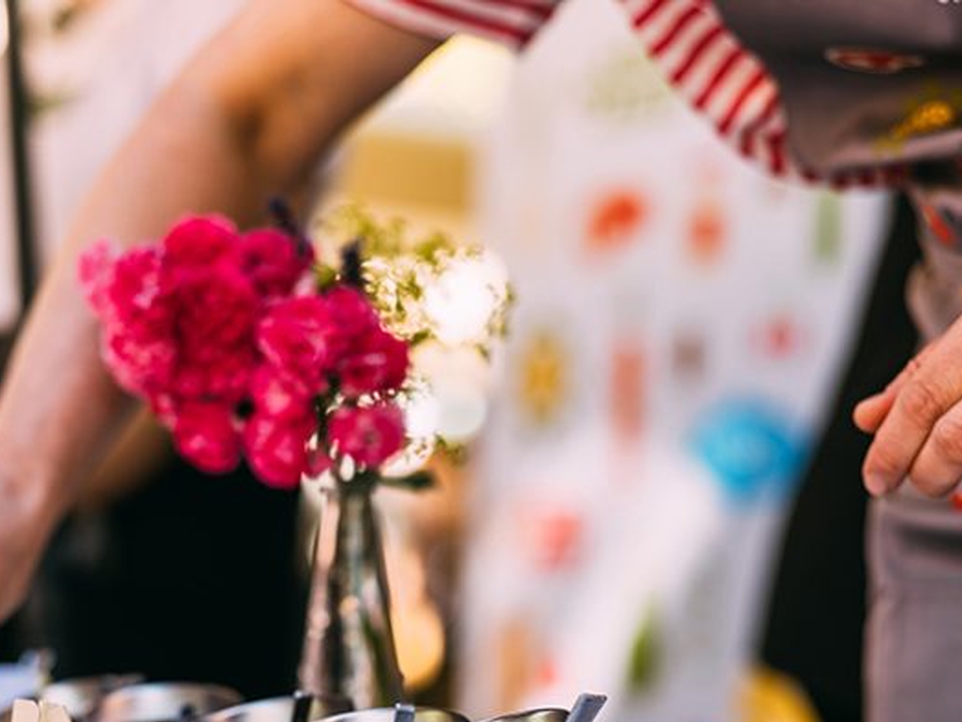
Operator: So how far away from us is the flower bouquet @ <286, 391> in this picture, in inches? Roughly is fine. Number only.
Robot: 56
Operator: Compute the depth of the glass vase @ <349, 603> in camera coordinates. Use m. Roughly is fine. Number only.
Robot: 1.49
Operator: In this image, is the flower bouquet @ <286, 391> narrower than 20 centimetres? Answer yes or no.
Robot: yes
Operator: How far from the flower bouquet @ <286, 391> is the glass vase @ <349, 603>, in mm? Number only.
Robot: 106
